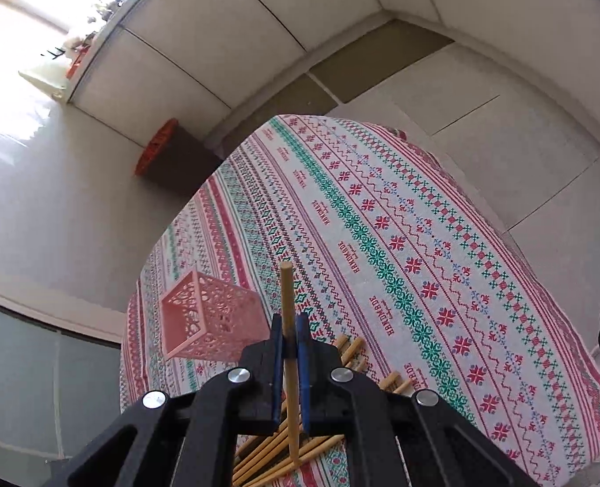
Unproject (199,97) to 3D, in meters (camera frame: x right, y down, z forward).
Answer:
(-0.410, -0.614, 0.966)

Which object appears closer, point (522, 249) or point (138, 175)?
point (522, 249)

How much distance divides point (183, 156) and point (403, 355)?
0.956 m

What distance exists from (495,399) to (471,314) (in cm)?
7.7

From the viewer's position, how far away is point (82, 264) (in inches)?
22.44

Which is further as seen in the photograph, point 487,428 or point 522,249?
point 522,249

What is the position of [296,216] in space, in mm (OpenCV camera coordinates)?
(-4, -34, 346)

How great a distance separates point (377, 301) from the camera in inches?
9.61

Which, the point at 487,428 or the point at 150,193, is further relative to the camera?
the point at 150,193

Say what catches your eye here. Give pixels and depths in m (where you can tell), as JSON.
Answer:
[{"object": "basket", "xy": [203, 317], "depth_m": 0.225}, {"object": "orange lid", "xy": [156, 147]}]

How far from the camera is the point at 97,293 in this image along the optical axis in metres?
0.571

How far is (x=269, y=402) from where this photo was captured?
0.230 feet

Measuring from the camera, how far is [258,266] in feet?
1.158

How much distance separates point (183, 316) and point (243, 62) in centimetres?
102.6

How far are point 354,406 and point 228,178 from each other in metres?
0.456

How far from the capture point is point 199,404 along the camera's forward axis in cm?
6.2

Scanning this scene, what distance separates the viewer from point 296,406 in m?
0.123

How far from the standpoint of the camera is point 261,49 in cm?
87.3
